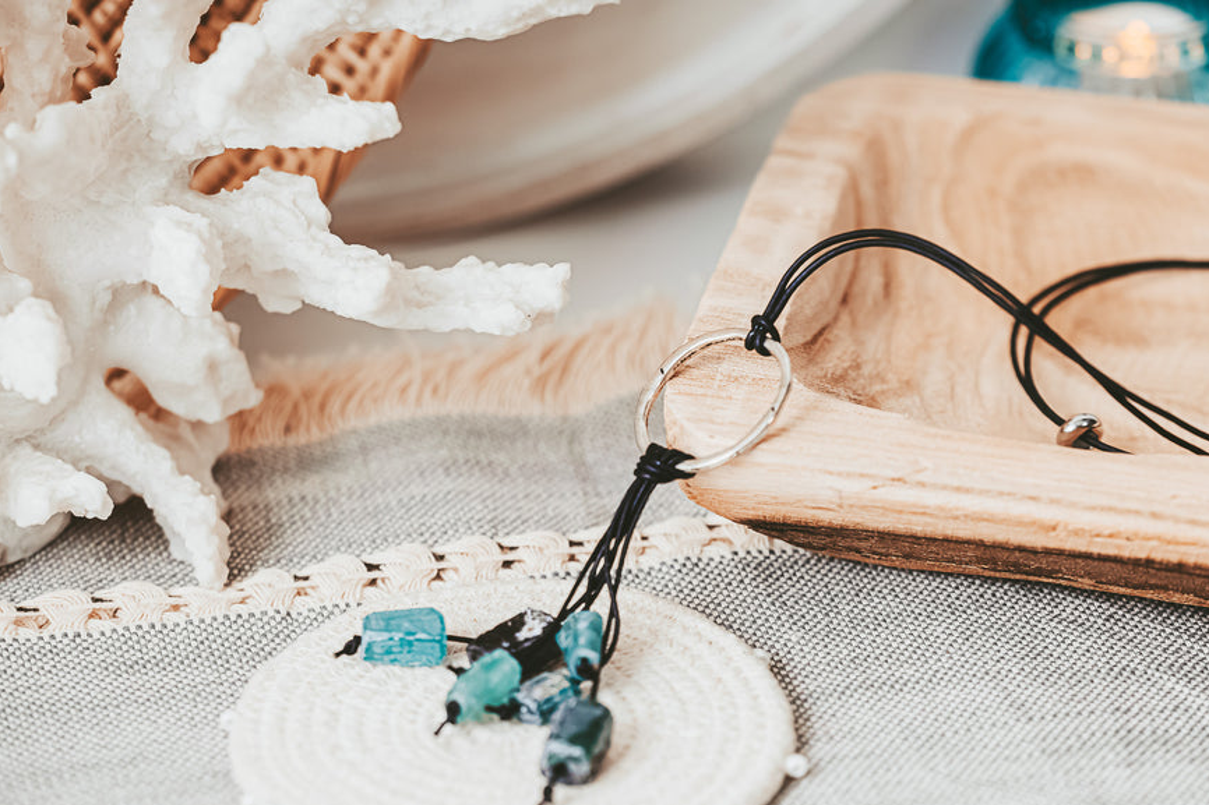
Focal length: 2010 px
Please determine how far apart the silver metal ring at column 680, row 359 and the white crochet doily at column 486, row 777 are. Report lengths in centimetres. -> about 9.6 cm
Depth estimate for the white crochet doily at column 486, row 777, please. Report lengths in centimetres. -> about 35.8 cm
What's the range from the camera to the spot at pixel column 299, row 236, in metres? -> about 0.399 m
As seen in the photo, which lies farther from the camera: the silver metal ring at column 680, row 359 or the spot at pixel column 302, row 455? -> the spot at pixel column 302, row 455
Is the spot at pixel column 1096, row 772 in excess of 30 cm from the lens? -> yes
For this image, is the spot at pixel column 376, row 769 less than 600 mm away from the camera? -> yes
